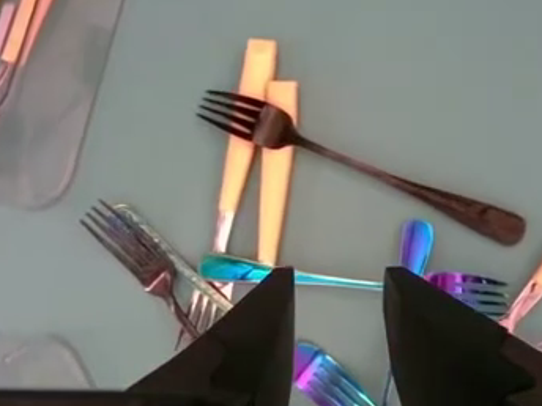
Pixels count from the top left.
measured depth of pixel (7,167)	34.7 centimetres.
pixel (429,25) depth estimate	30.5 centimetres.
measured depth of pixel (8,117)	35.3 centimetres.
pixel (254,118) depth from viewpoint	30.6 centimetres.
